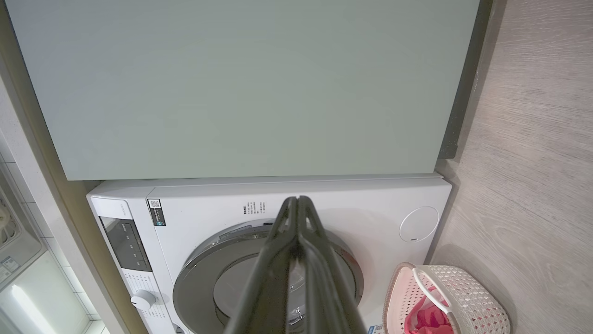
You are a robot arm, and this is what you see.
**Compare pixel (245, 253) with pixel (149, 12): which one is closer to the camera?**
Pixel (149, 12)

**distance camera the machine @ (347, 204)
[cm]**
54.3 centimeters

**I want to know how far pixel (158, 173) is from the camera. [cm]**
46.2 centimeters

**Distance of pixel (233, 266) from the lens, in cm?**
56.4 centimeters

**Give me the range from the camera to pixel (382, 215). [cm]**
57.4 centimeters

